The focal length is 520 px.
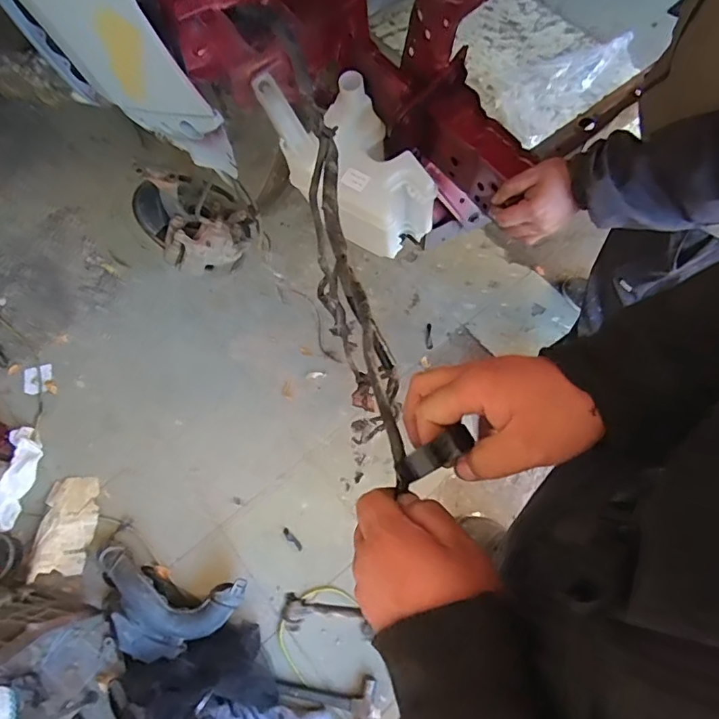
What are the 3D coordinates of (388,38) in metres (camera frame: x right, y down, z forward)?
(0.114, -1.276, 2.061)

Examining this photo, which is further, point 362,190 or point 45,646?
point 45,646

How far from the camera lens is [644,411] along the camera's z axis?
0.32m

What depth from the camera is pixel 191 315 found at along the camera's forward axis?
1.61 m

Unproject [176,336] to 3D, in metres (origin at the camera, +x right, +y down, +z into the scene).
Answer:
(-0.562, -0.070, 1.592)

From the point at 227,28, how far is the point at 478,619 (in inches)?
27.68

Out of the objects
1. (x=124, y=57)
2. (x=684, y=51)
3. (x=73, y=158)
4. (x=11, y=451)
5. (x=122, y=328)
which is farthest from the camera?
(x=73, y=158)

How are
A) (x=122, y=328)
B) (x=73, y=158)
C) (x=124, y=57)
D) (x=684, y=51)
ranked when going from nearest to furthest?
(x=124, y=57) → (x=684, y=51) → (x=122, y=328) → (x=73, y=158)

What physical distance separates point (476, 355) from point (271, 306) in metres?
0.66

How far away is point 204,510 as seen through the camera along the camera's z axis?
142.8cm

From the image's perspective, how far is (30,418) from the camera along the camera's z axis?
5.068 ft

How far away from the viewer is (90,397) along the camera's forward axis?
156.4cm

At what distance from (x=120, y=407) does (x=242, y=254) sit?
66.5 cm

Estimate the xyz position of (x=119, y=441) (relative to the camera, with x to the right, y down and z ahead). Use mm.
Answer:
(-698, 239, 1509)

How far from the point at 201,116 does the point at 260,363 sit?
40.42 inches

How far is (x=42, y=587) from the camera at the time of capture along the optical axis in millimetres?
1345

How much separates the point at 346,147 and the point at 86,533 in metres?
1.24

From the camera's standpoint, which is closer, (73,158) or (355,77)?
(355,77)

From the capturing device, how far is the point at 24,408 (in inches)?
61.24

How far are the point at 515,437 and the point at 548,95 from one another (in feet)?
6.26

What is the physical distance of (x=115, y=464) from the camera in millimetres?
1488

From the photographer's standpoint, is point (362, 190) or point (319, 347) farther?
point (319, 347)

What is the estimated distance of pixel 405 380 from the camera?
157.2 centimetres
